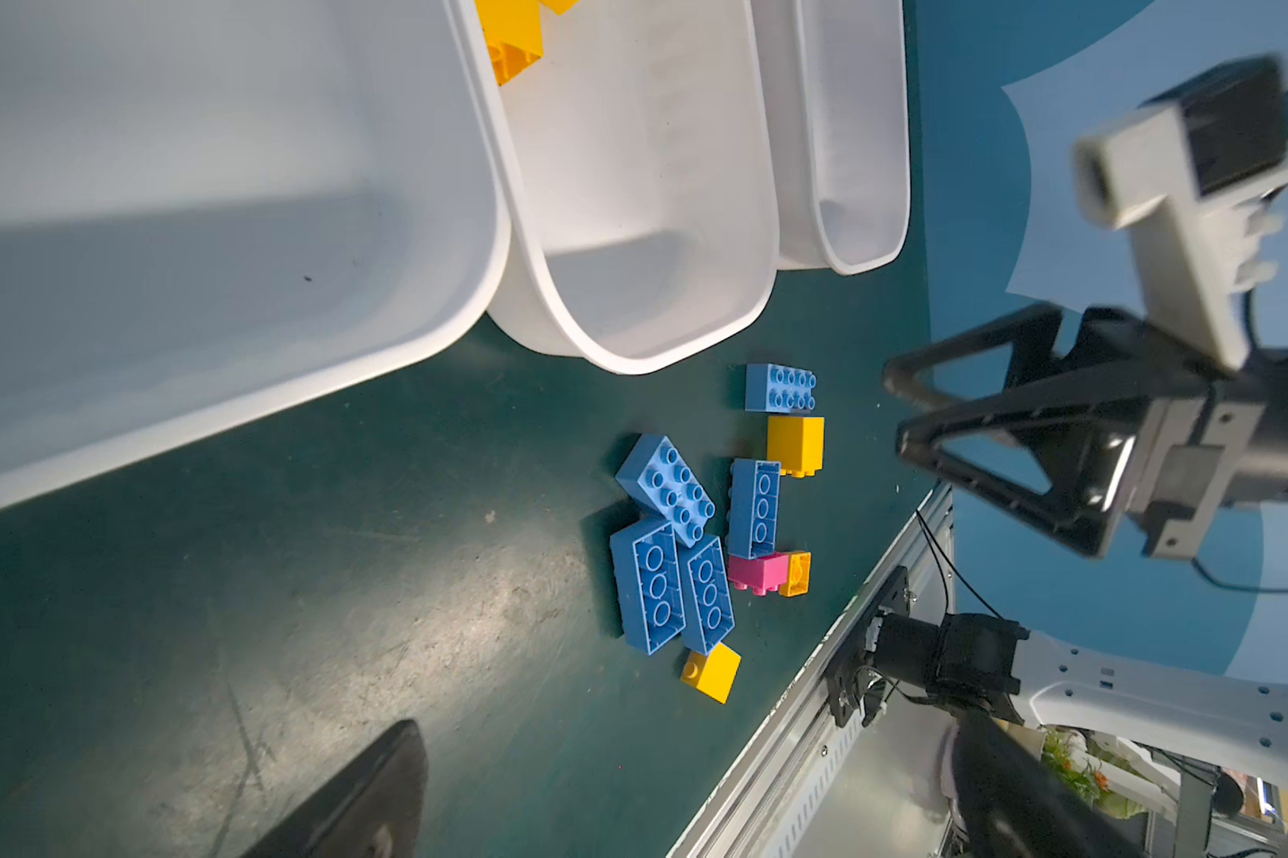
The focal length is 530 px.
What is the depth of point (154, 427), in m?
0.111
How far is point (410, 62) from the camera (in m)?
0.164
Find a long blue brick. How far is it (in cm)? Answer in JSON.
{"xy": [647, 578], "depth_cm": 29.2}
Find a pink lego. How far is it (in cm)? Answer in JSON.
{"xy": [757, 575], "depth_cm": 36.7}
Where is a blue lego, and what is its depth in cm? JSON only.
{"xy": [658, 480], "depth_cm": 29.2}
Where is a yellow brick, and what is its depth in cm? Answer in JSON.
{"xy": [794, 435], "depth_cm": 39.7}
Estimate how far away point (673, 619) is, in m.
0.312
